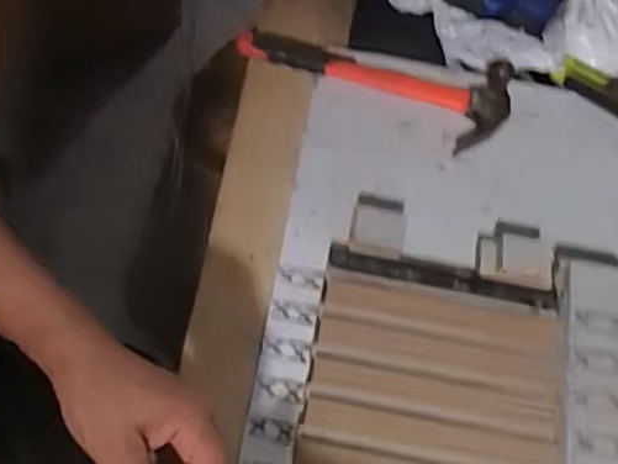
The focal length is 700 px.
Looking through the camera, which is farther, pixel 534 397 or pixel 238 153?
pixel 238 153

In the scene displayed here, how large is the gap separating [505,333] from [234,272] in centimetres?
22.5

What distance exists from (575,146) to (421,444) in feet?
1.009

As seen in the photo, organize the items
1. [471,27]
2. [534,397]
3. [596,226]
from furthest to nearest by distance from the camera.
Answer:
[471,27], [596,226], [534,397]

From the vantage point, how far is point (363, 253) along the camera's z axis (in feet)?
1.853

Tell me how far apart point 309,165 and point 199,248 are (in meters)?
0.747

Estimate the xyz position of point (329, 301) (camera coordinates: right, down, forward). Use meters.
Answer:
(0.016, 0.055, 0.551)

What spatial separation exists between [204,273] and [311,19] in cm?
32.1

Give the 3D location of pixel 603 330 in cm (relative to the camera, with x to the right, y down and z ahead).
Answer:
(22.2, 7.4, 53.9)

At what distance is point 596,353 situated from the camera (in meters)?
0.534

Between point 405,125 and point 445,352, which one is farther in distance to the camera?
point 405,125

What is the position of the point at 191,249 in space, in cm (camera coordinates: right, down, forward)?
(-22.7, 3.5, 135.3)

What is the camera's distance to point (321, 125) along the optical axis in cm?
63.3

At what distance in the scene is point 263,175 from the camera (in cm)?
62.0

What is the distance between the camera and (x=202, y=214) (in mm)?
1355

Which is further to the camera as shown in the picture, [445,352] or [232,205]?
[232,205]

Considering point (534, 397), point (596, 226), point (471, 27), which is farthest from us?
point (471, 27)

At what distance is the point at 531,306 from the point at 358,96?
239 millimetres

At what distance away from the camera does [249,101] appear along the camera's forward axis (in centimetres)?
63.3

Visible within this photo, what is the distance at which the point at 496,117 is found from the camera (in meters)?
0.637

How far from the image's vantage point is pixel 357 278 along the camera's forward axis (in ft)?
1.836

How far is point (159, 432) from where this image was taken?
0.359 metres

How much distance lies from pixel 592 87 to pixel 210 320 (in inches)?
16.12
